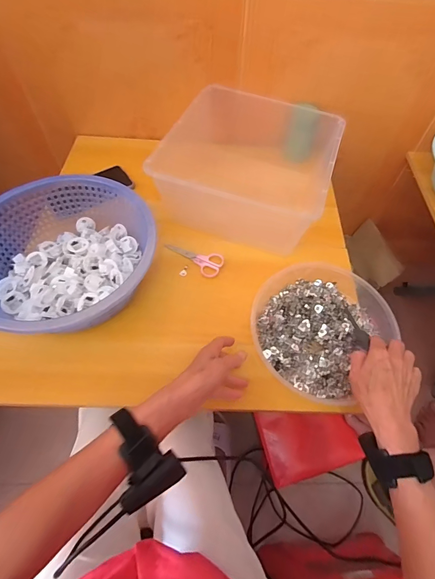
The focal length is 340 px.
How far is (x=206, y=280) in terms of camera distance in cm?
60.1

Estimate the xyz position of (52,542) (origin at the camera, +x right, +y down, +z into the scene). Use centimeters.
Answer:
(-14.3, 21.9, 33.1)

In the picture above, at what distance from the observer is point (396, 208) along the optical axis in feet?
3.267

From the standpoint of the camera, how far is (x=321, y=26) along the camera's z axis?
1.866 feet

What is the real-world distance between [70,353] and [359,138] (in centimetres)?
77.0

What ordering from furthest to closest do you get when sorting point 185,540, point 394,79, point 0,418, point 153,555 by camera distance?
point 0,418 > point 394,79 > point 185,540 > point 153,555

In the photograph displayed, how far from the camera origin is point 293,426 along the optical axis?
844 millimetres

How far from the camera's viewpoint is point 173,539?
504 millimetres

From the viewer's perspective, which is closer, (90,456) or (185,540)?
(90,456)

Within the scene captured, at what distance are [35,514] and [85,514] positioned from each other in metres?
0.048

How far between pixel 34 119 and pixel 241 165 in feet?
1.655

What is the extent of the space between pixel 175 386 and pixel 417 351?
98.6cm

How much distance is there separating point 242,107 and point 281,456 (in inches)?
31.85

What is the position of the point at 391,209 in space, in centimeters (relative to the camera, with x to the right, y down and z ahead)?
(54.6, -25.7, 100.6)

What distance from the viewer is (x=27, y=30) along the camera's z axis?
2.050 feet

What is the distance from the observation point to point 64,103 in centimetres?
75.7

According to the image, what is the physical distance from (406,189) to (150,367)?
2.741ft

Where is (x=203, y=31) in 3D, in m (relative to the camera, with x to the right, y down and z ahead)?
(-0.026, -0.477, 0.576)

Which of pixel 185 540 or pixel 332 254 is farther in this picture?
pixel 332 254

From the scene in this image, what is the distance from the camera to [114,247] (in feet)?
1.853

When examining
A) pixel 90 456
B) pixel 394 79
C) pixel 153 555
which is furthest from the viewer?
pixel 394 79

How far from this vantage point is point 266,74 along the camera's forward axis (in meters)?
0.648

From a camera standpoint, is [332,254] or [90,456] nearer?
[90,456]
